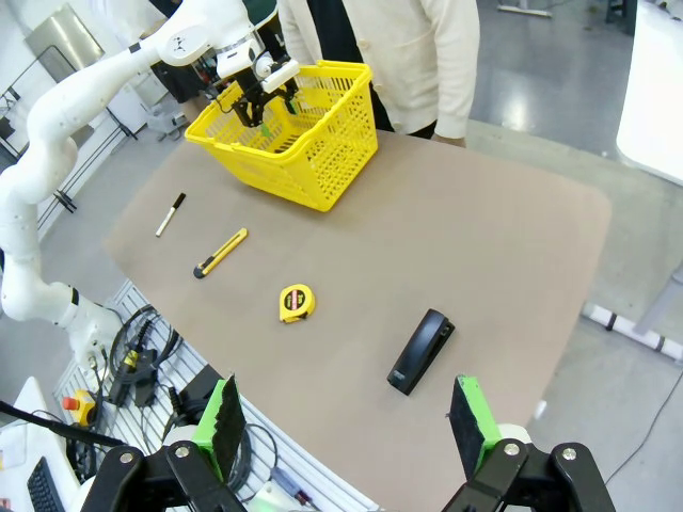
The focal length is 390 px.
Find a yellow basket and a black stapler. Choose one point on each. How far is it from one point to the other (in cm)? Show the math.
Yellow basket: at (302, 157), depth ≈ 58.8 cm
Black stapler: at (434, 328), depth ≈ 48.9 cm
Offset across the image ≈ 31.0 cm
Depth offset = 58.8 − 48.9 = 9.9 cm
Straight-line distance = √(offset across the image² + depth offset²) = √(31.0² + 9.9²) = 32.5 cm
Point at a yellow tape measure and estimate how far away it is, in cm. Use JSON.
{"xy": [297, 301], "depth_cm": 63.1}
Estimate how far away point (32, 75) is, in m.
2.735
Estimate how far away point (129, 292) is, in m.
1.074
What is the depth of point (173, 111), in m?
3.331
